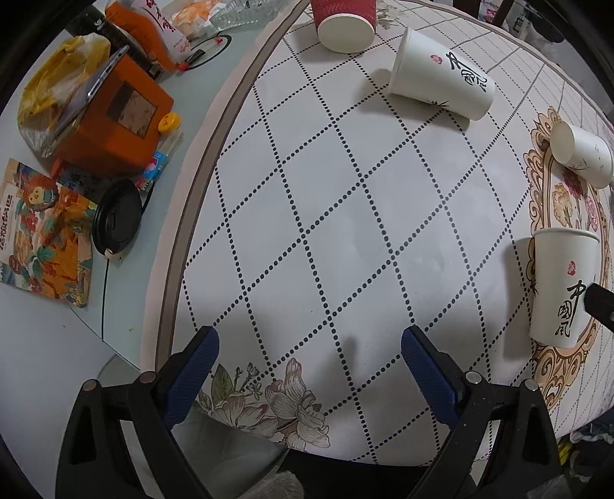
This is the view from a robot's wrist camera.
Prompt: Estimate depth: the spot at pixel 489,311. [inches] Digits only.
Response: 5.7

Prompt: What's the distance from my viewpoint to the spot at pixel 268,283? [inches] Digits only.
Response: 7.0

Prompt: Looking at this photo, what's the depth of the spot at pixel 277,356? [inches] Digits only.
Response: 6.7

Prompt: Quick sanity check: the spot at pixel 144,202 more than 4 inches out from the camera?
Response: yep

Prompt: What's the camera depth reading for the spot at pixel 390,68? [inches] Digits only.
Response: 7.1

